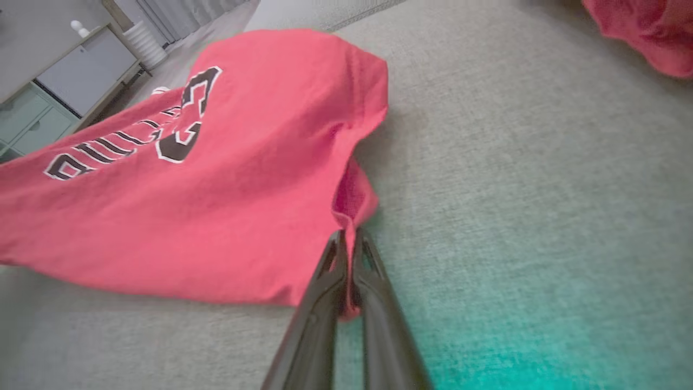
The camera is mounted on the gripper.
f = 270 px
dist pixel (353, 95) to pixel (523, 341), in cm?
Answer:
~12 cm
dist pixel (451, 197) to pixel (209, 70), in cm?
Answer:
~22 cm
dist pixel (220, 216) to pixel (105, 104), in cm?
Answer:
~320 cm
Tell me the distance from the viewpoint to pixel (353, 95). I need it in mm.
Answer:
That's 133 mm.
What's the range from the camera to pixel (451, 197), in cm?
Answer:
It's 11 cm away.
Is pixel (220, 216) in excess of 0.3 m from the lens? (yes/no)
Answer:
no
